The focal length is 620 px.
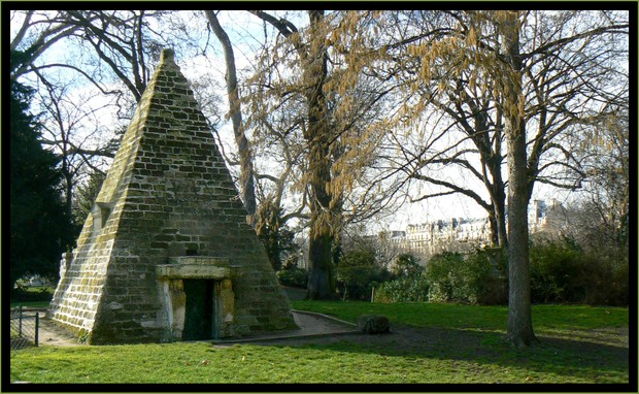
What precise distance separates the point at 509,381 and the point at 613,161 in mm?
5334

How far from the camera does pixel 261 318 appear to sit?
1270cm

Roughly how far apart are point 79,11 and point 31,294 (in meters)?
11.1

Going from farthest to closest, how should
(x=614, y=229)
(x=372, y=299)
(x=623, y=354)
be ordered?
(x=372, y=299)
(x=614, y=229)
(x=623, y=354)

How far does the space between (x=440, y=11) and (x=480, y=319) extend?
783 centimetres

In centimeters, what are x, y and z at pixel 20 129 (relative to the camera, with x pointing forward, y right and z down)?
(2388, -1150, -259)

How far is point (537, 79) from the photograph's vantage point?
10258mm

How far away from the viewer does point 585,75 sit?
421 inches

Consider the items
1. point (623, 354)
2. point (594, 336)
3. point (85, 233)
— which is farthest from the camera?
point (85, 233)

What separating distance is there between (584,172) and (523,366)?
18.7ft

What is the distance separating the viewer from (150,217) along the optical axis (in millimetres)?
12227

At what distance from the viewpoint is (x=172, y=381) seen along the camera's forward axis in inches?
314

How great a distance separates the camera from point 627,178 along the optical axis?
9.91 m

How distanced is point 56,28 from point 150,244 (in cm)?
1362

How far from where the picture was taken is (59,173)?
2488cm

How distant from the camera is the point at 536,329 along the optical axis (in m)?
12.7

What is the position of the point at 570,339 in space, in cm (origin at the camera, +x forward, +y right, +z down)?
(1141, 461, 262)

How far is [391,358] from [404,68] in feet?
15.1

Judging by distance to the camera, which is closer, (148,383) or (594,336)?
(148,383)

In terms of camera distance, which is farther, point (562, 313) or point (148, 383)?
point (562, 313)

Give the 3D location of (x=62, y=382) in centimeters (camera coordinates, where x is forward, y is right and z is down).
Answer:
(784, -324, 233)

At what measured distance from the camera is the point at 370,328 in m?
12.2

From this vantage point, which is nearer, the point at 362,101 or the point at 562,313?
the point at 362,101
